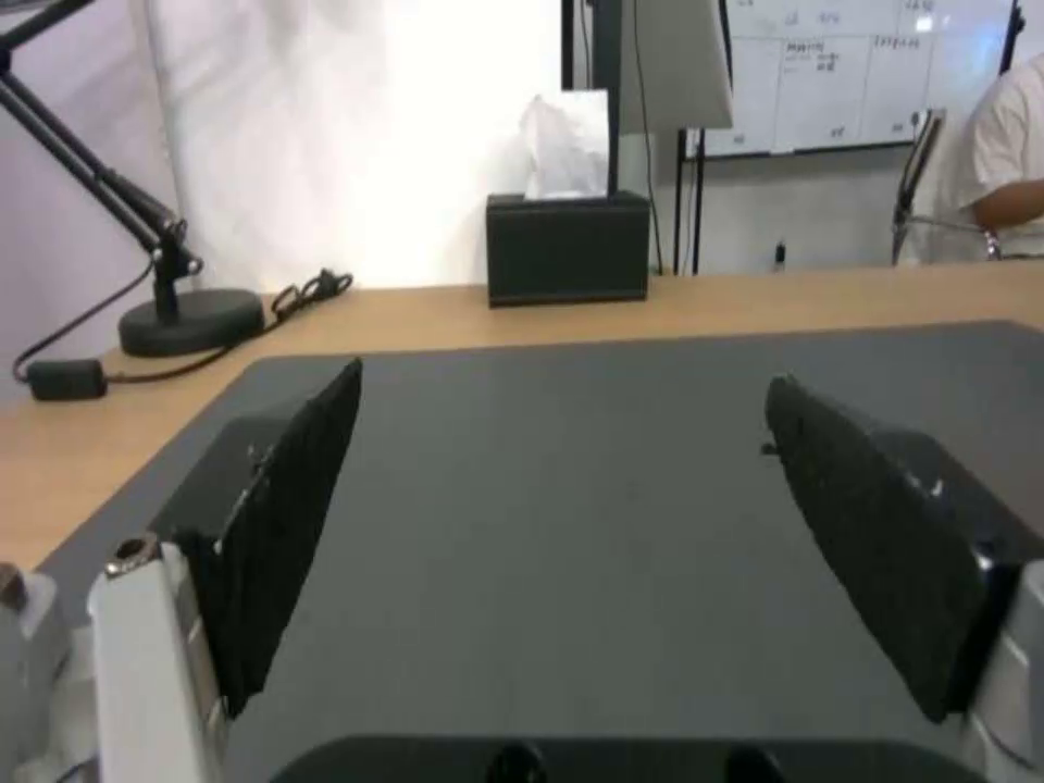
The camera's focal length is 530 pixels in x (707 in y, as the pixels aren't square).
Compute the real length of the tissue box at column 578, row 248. About 20.0 centimeters.
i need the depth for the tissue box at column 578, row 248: About 66.4 centimeters.
